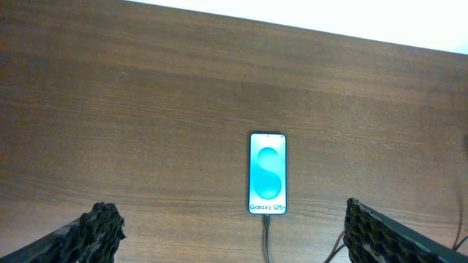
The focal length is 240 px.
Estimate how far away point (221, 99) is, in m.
0.49
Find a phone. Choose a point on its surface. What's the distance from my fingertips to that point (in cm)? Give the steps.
Where the fingertips would meet: pixel (232, 216), depth: about 9.5 cm
Phone: pixel (267, 153), depth: about 47.9 cm
Ahead = object depth - fingertip depth = 47.9 - 9.5 = 38.4 cm
Right of the fingertips: about 6.7 cm
Down from the fingertips: about 0.9 cm
Distance = sqrt(ahead^2 + right^2 + down^2) = sqrt(38.4^2 + 6.7^2 + 0.9^2) = 39.0 cm
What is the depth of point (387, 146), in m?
0.52
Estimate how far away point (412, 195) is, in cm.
51.2
